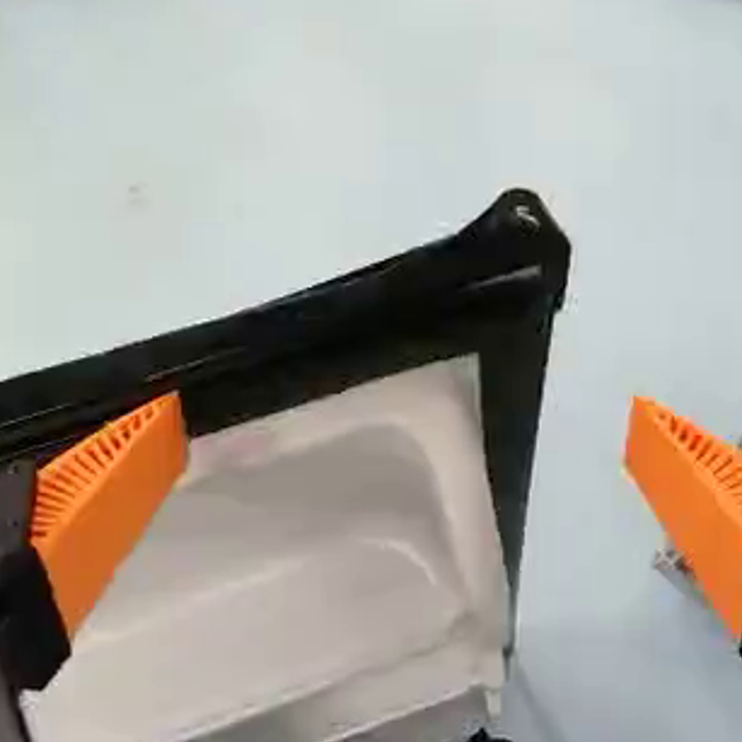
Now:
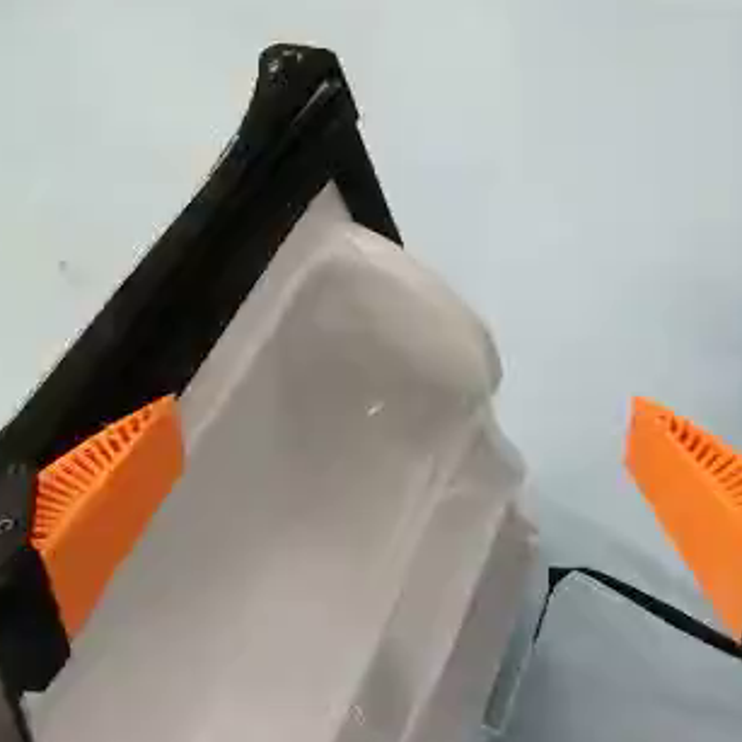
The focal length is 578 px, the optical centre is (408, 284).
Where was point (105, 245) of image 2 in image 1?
[174, 184]
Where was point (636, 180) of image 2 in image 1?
[654, 268]
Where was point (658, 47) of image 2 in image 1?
[719, 158]
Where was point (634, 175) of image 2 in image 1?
[653, 263]
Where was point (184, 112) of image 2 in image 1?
[282, 96]
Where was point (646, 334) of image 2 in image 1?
[609, 405]
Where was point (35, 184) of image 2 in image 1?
[138, 119]
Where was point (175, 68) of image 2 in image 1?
[288, 58]
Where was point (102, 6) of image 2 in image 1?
out of view
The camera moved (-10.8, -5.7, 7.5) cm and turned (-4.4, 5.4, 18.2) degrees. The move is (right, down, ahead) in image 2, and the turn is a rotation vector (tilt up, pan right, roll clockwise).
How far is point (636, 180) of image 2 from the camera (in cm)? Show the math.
In image 1: (654, 268)
Lens distortion: small
With the camera's turn undone = (654, 268) rotated by (4.4, -5.4, -18.2) degrees = (571, 159)
Parallax in x = 571 − 636 = -65 px
Pixels from centre = 571 − 408 = 163 px
Depth = (focal length × move right − pixels from centre × move ahead) ÷ parallax = (578 × (-10.8) − 163 × 7.5) ÷ (-65) = (-6242.4 − 1222.5) ÷ (-65) = -7464.9 ÷ (-65) = 114.8 cm
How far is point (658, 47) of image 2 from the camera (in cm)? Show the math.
In image 1: (719, 158)
Lens distortion: small
With the camera's turn undone = (719, 158) rotated by (4.4, -5.4, -18.2) degrees = (600, 36)
Parallax in x = 600 − 658 = -58 px
Pixels from centre = 600 − 408 = 192 px
Depth = (focal length × move right − pixels from centre × move ahead) ÷ parallax = (578 × (-10.8) − 192 × 7.5) ÷ (-58) = (-6242.4 − 1440) ÷ (-58) = -7682.4 ÷ (-58) = 132.5 cm
